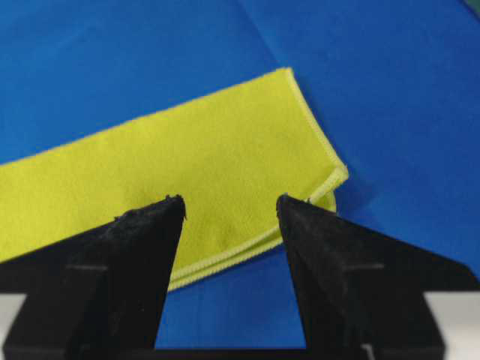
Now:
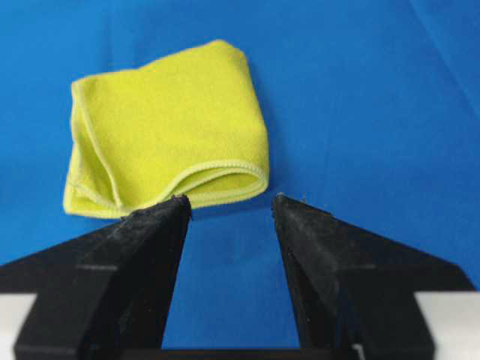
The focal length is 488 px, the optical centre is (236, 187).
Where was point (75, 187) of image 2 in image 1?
out of view
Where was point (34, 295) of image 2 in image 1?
on the gripper
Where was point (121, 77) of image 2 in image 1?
out of view
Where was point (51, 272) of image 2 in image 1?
on the gripper
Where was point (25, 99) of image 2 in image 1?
out of view
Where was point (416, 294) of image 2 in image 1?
on the gripper
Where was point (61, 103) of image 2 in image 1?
out of view
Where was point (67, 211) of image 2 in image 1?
out of view
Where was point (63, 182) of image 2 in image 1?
out of view
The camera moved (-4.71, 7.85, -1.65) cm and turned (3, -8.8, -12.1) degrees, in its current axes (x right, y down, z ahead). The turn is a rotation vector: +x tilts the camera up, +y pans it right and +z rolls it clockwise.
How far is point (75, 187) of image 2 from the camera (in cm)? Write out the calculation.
Match in image 1: out of view, so can't triangulate
Depth by eye ≈ 34.2 cm
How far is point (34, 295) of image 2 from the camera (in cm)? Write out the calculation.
Match in image 1: it moves with the camera, so can't triangulate
Depth by eye ≈ 7.5 cm
